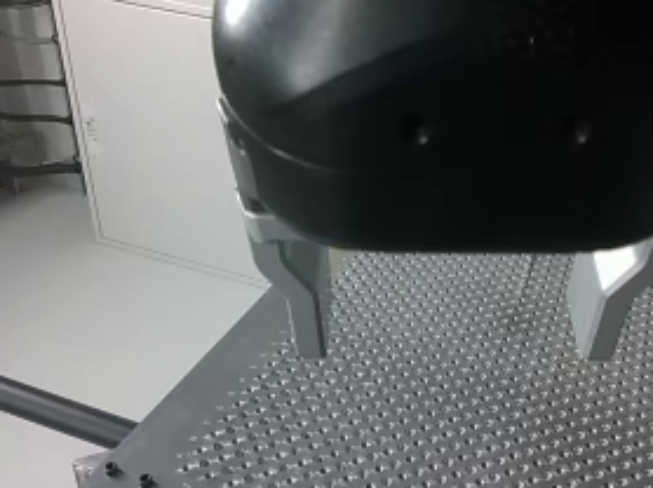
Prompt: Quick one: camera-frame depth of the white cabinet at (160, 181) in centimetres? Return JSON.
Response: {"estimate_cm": 203}

